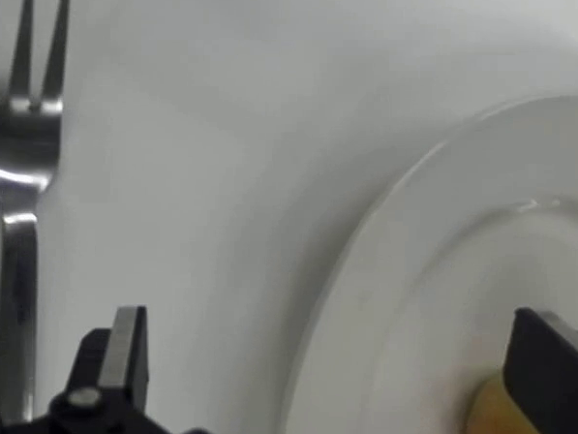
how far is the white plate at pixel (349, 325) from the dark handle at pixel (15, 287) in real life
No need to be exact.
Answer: 5 inches
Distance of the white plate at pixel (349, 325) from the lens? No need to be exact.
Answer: 9 inches
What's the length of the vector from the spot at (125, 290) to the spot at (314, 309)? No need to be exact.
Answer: 3 inches
